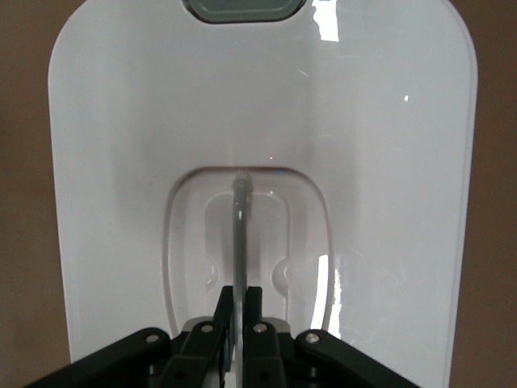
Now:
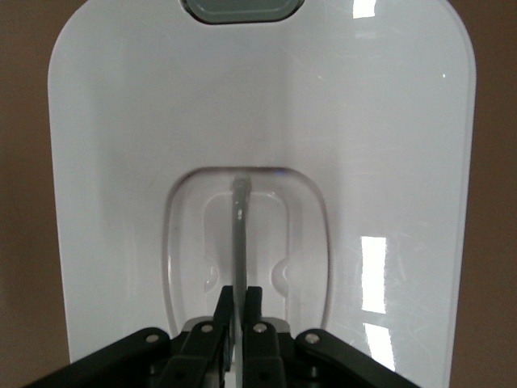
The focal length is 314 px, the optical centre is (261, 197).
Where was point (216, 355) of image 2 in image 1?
on the gripper
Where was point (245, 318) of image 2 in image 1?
on the gripper
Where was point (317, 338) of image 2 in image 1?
on the gripper
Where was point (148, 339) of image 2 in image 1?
on the gripper
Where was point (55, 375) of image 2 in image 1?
on the gripper
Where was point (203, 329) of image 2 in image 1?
on the gripper
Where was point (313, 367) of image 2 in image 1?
on the gripper
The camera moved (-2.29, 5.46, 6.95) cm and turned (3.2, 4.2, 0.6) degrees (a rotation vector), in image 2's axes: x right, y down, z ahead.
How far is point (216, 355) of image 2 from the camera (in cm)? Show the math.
Match in image 1: it moves with the camera, so can't triangulate
Depth ≈ 10.5 cm
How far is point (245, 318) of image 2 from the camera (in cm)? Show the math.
Match in image 1: it moves with the camera, so can't triangulate
Depth ≈ 13.0 cm
